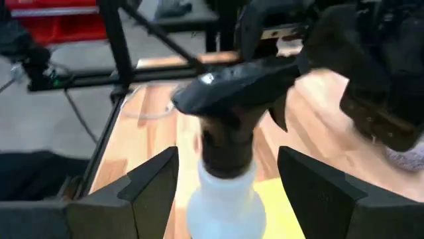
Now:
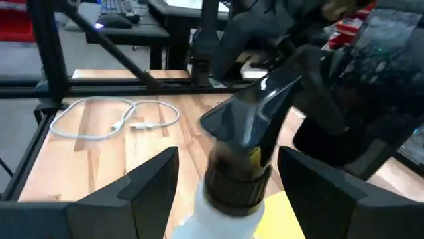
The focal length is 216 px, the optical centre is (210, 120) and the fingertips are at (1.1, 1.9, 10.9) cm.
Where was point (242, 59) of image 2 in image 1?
[267, 36]
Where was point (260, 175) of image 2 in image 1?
[246, 140]
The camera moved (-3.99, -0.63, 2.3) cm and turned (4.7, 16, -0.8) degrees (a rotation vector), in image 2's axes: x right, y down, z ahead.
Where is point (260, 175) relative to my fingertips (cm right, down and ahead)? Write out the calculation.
Same point in image 1: (246, 140)
Lens distortion: small
With the camera's turn undone = (246, 140) rotated by (-4.7, -16, 0.8) degrees = (185, 158)
Disparity in x = 185 - 260 = -75 px
Pixels from centre = 185 - 210 = -25 px
Depth = (focal length * move right - pixels from centre * move ahead) / disparity = (216 * (-3.99) - (-25) * 2.3) / (-75) = (-861.84 - (-57.5)) / (-75) = -804.34 / (-75) = 10.7 cm
Right of the camera = (x - centre x) * depth / focal length = (260 - 210) * 10.7 / 216 = 2.5 cm
Down from the camera = (y - centre y) * depth / focal length = (175 - 120) * 10.7 / 216 = 2.7 cm
Offset = (right, down, depth) - fingertips = (2.5, 2.7, 10.7) - (1.1, 1.9, 10.9) = (1.4, 0.8, -0.2) cm
Would closing now pinch that exact spot? yes
